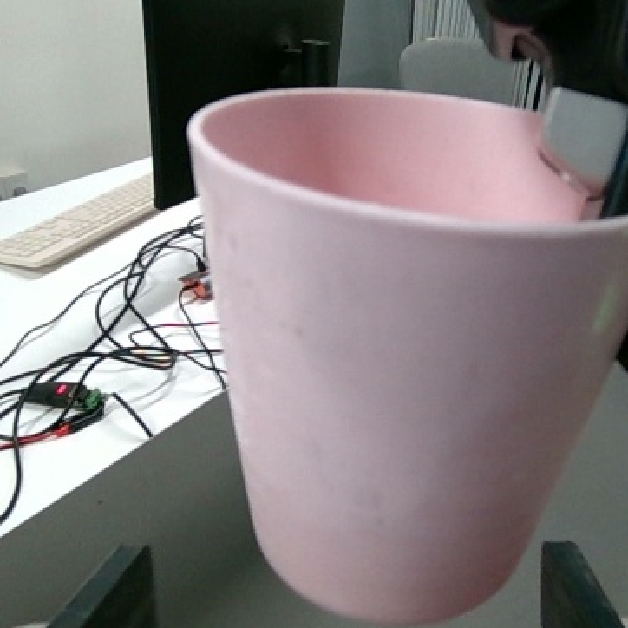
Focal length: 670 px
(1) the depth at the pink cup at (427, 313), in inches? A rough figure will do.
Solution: The camera is 4 inches from the pink cup at (427, 313).
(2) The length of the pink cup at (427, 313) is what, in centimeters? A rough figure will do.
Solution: It's about 13 centimeters long.
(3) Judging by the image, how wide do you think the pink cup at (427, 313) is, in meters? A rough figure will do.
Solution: Just about 0.08 meters.
